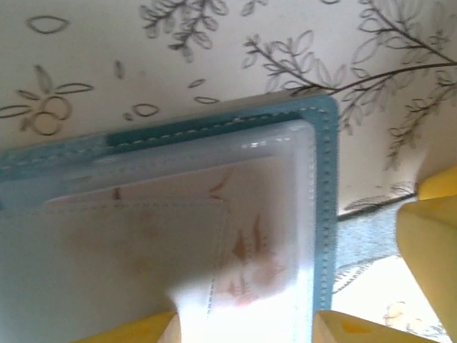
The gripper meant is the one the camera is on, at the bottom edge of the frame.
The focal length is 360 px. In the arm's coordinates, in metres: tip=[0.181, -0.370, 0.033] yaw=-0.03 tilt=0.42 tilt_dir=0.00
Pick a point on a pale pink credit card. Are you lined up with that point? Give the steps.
Pale pink credit card: pixel (146, 241)
Spot straight below the gripper: (233, 304)
Offset right in the image ~ -0.021 m
Offset up in the image ~ 0.025 m
Image right, in the arm's axes = (cos(yaw), sin(yaw)) = (cos(-0.03), sin(-0.03)) = (1.000, -0.030)
Image up, in the arm's axes = (-sin(yaw), cos(yaw)) = (0.030, 1.000)
Move = offset right * image right + offset up * image up = -0.021 * (1.000, -0.030) + 0.025 * (0.030, 1.000) = (-0.020, 0.026) m
New position = tip + move = (0.181, -0.370) + (-0.020, 0.026) = (0.161, -0.344) m
Distance to move = sqrt((-0.020)**2 + 0.026**2) = 0.033 m
Lined up (within 0.02 m)? 0.033 >= 0.02, so no
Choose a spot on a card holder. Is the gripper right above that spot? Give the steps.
Card holder: pixel (324, 159)
Spot straight below the gripper: (233, 304)
Offset right in the image ~ 0.031 m
Offset up in the image ~ 0.037 m
Image right, in the arm's axes = (cos(yaw), sin(yaw)) = (cos(-0.03), sin(-0.03)) = (1.000, -0.030)
Image up, in the arm's axes = (-sin(yaw), cos(yaw)) = (0.030, 1.000)
Move = offset right * image right + offset up * image up = 0.031 * (1.000, -0.030) + 0.037 * (0.030, 1.000) = (0.032, 0.036) m
New position = tip + move = (0.181, -0.370) + (0.032, 0.036) = (0.213, -0.334) m
Distance to move = sqrt(0.032**2 + 0.036**2) = 0.048 m
Lined up (within 0.02 m)? 0.048 >= 0.02, so no
